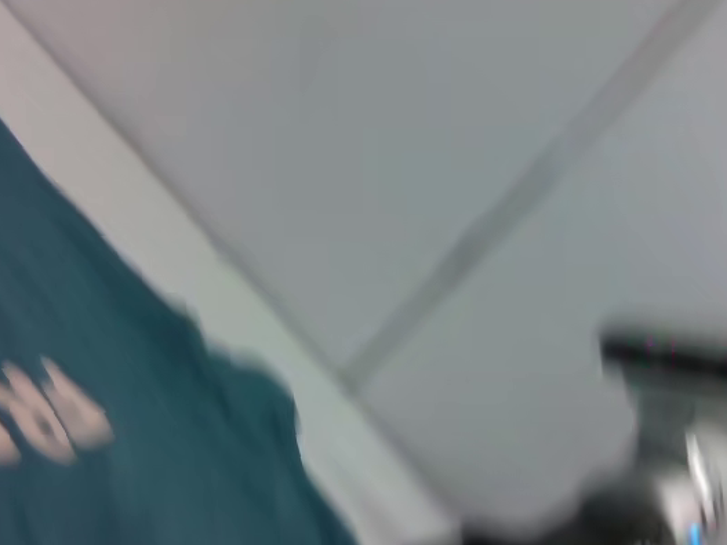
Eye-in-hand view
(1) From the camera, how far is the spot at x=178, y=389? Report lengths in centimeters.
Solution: 56.9 cm.
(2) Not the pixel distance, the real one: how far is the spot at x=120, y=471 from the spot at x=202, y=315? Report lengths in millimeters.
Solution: 311 mm.
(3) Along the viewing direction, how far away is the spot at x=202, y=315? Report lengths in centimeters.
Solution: 74.7 cm.
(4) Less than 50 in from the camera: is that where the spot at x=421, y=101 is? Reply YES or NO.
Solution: YES.
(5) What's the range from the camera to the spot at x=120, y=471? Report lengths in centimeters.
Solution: 44.4 cm.
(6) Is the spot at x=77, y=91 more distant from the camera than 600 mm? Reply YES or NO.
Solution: YES.
